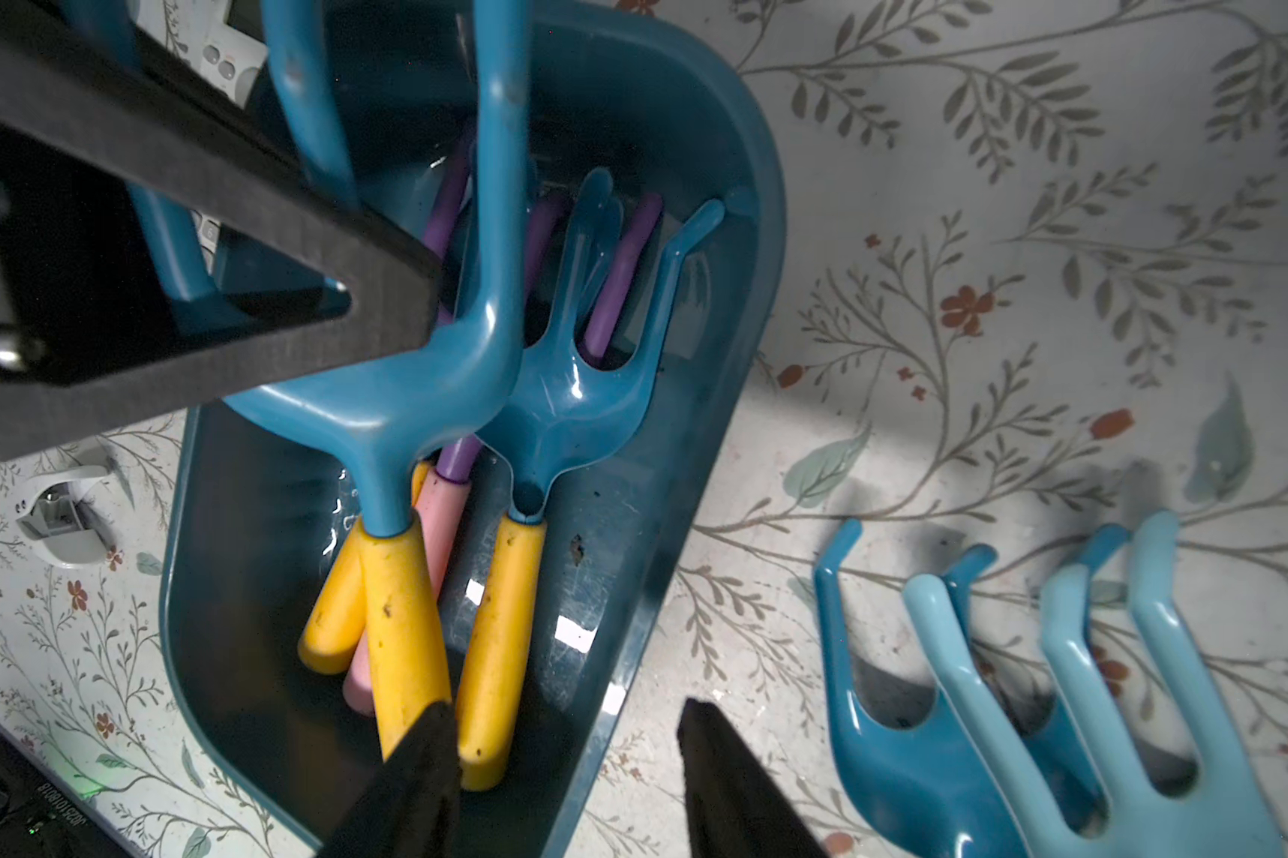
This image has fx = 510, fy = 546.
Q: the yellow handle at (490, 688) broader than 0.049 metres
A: No.
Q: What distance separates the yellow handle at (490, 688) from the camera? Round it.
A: About 0.18 metres.
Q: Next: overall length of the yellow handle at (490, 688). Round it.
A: About 0.09 metres.
